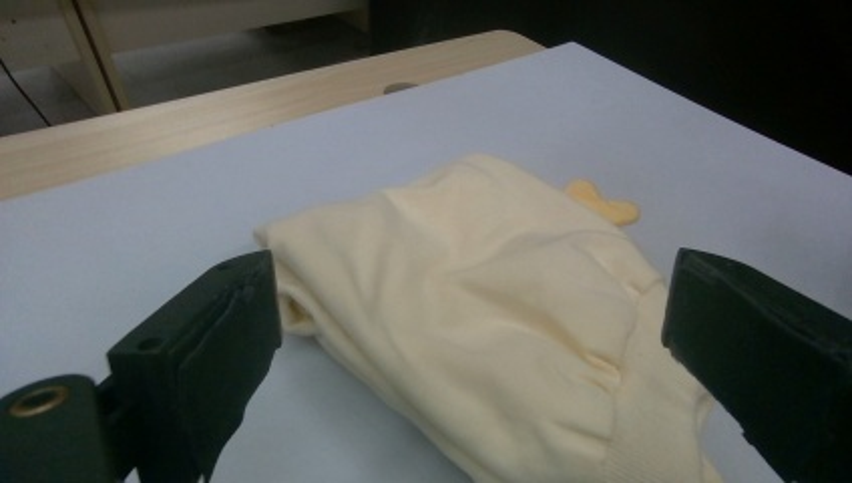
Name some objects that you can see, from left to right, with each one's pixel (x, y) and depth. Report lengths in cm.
1. cream folded cloth: [515, 325], 18.0 cm
2. yellow bone-shaped object: [619, 212], 24.0 cm

